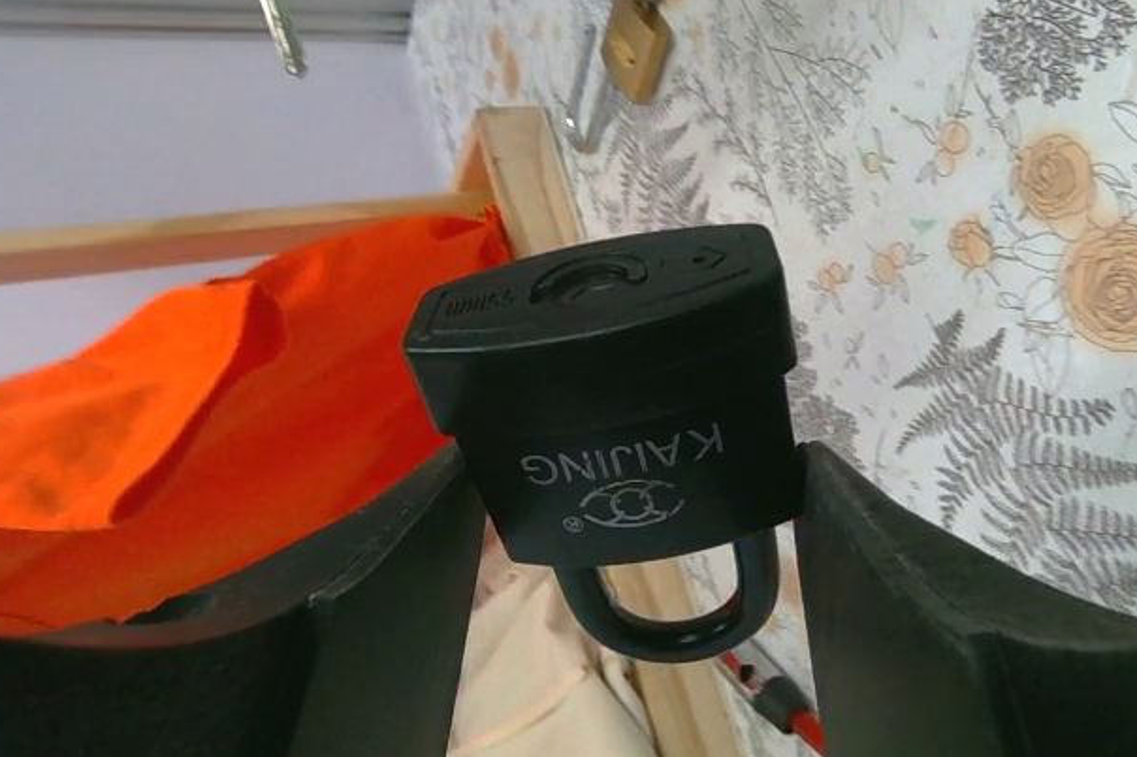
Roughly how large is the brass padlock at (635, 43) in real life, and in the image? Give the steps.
True size ≈ 5.1 cm
Endpoints: (622, 93), (647, 2)
Size in pixels = √((647 − 622)² + (93 − 2)²) = 94 px
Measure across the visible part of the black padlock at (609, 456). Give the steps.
True size ≈ 4.9 cm
Endpoints: (473, 479), (789, 426)
Size in pixels = √((789 − 473)² + (479 − 426)²) = 320 px
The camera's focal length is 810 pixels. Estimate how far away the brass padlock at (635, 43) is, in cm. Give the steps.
Distance = focal length × true size ÷ size in pixels = 810 × 5.1 ÷ 94 = 43.9 cm
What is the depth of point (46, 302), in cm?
68.8
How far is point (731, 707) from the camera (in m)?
0.501
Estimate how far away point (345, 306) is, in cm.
44.8
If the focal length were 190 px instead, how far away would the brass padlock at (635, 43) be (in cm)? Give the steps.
Distance = focal length × true size ÷ size in pixels = 190 × 5.1 ÷ 94 = 10.3 cm
